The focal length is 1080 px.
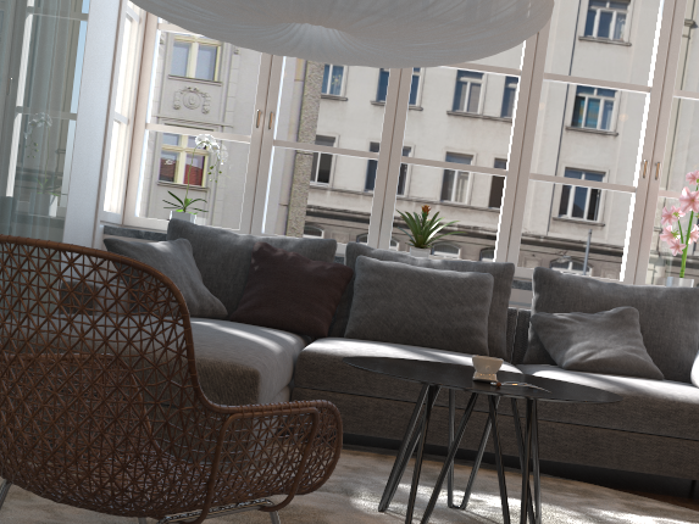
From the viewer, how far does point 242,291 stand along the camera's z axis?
507cm

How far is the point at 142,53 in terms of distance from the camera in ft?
19.3

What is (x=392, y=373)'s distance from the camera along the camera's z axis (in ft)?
9.71

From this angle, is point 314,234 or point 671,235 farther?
point 314,234

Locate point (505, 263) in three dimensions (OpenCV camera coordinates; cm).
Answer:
(75, 1, 521)

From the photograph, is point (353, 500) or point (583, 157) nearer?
point (353, 500)

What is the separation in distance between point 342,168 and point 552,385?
59548 mm

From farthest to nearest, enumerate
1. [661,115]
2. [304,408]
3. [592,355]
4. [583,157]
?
[583,157] → [661,115] → [592,355] → [304,408]

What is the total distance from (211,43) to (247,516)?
205 feet

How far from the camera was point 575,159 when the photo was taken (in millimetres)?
58306

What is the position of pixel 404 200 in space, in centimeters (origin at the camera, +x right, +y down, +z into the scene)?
(311, -345, 6132)

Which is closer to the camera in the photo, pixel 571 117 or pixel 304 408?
pixel 304 408

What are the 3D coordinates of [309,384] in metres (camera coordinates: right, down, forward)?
(-0.16, 0.49, 4.27)

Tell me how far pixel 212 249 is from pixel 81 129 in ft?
2.63

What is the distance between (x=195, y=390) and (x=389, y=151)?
3.89 metres

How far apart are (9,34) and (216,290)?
1535 mm

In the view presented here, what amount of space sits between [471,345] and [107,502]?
9.73 feet

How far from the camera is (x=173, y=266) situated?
4867 millimetres

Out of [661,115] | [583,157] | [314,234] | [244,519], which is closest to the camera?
[244,519]

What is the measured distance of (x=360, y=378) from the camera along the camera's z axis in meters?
4.25

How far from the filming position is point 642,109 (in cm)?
5720

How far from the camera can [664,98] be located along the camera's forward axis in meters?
5.72

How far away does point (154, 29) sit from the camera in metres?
5.87
